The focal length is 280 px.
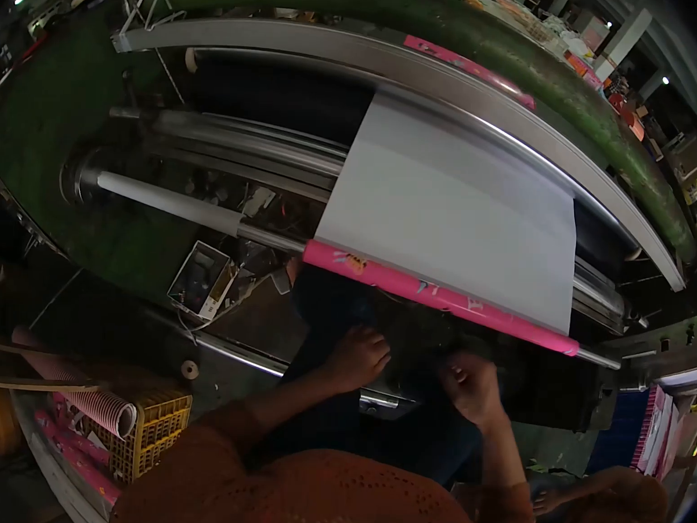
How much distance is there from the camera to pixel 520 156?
0.419 metres

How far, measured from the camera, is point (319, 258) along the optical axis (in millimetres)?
314

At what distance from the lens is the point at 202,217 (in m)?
0.315

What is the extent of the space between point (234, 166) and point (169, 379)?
907 millimetres

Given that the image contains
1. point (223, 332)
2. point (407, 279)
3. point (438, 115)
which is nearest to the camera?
point (407, 279)

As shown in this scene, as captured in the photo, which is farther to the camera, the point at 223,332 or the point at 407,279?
the point at 223,332

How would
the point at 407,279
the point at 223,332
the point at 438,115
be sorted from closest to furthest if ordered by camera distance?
the point at 407,279 → the point at 438,115 → the point at 223,332

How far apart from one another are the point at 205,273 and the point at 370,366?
0.640 m

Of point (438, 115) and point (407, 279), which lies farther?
point (438, 115)

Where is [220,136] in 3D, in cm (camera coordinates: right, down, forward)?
(-20.5, -20.4, 38.2)

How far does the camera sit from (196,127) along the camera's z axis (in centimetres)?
38.2

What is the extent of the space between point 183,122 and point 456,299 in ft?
1.717

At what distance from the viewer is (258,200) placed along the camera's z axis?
1.020 metres

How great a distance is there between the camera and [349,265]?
0.316m

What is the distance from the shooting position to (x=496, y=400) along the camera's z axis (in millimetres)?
306

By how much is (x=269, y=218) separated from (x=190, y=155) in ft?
1.992

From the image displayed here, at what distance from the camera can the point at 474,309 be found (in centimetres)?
32.3

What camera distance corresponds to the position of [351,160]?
380 mm

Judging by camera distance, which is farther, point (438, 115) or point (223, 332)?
point (223, 332)

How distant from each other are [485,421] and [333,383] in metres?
0.223

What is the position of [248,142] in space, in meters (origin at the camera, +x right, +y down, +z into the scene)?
(-0.153, -0.187, 0.384)

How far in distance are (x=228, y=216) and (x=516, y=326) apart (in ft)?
1.382

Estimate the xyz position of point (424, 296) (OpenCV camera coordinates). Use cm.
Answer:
(9.1, 4.1, 32.1)
